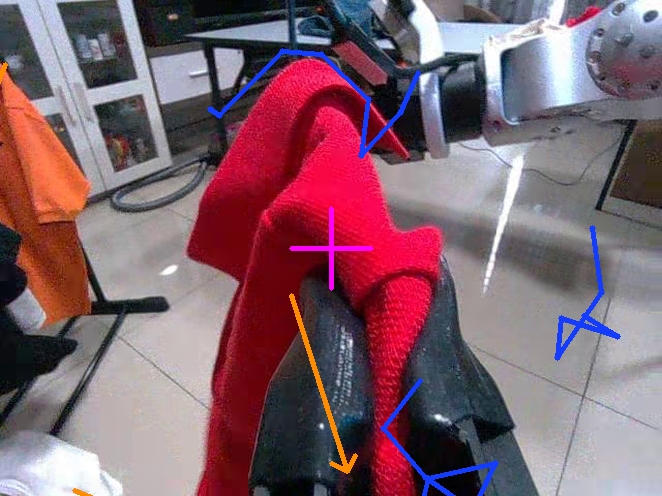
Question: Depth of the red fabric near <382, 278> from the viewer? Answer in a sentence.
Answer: From the viewpoint of this photo, the red fabric near <382, 278> is 6.8 cm away.

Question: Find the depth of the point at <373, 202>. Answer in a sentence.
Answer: The distance between the camera and the point at <373, 202> comes out to 8.2 cm.

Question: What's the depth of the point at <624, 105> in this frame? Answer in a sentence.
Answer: The distance between the lens and the point at <624, 105> is 25.0 cm.

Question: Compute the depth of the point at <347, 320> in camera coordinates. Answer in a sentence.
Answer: The estimated depth of the point at <347, 320> from the camera is 6.8 cm.

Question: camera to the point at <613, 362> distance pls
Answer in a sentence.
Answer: From where the picture was taken, the point at <613, 362> is about 100.5 cm away.

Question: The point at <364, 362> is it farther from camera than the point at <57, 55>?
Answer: no

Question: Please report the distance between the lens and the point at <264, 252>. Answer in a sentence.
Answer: The point at <264, 252> is at a depth of 9.7 cm.

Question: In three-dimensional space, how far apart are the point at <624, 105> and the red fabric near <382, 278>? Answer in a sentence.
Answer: The red fabric near <382, 278> lies at a distance from the point at <624, 105> of about 26.3 cm.

